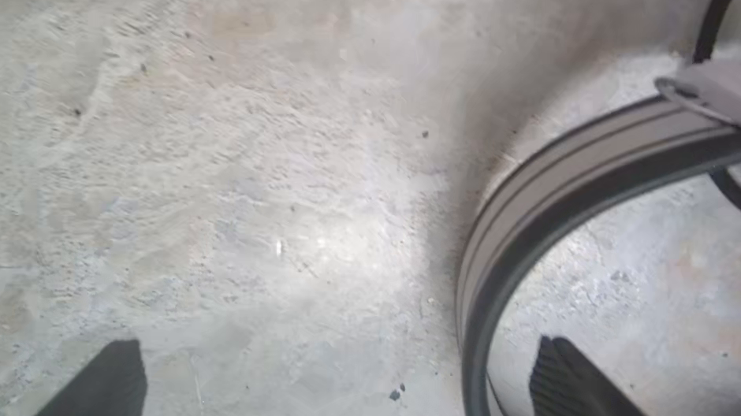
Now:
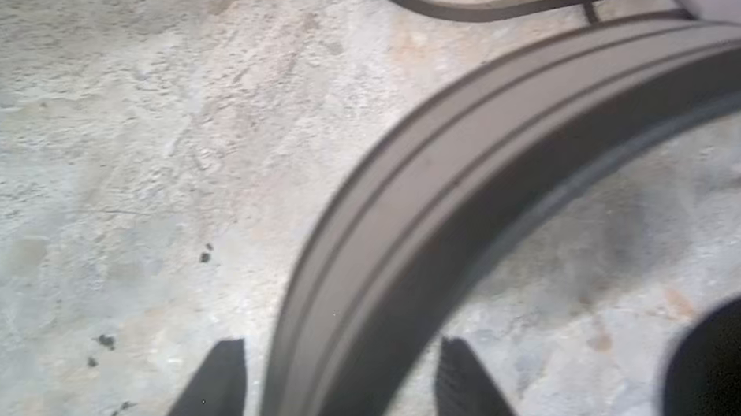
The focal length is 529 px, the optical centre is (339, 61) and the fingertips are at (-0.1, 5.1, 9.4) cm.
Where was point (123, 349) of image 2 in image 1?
out of view
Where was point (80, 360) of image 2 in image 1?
out of view
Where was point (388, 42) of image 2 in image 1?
[663, 253]
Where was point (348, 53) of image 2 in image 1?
[615, 251]
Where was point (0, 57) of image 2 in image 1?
[266, 152]
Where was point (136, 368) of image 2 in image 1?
out of view
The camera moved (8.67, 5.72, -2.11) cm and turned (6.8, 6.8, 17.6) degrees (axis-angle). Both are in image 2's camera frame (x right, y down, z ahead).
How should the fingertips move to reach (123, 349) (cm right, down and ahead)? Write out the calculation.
Same point in image 1: out of view, so can't triangulate
Estimated depth ≈ 20.1 cm
Right of the camera ≈ -8.2 cm
Down from the camera ≈ 10.2 cm
Offset = (right, down, depth) - fingertips = (-8.2, 10.2, 20.1) - (-0.1, 5.1, 9.4) = (-8.1, 5.1, 10.7) cm
Between the fingers? no
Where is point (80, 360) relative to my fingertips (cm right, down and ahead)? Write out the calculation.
Same point in image 1: out of view, so can't triangulate
Estimated depth ≈ 19.8 cm
Right of the camera ≈ -9.6 cm
Down from the camera ≈ 10.4 cm
Offset = (right, down, depth) - fingertips = (-9.6, 10.4, 19.8) - (-0.1, 5.1, 9.4) = (-9.5, 5.3, 10.4) cm
Between the fingers? no
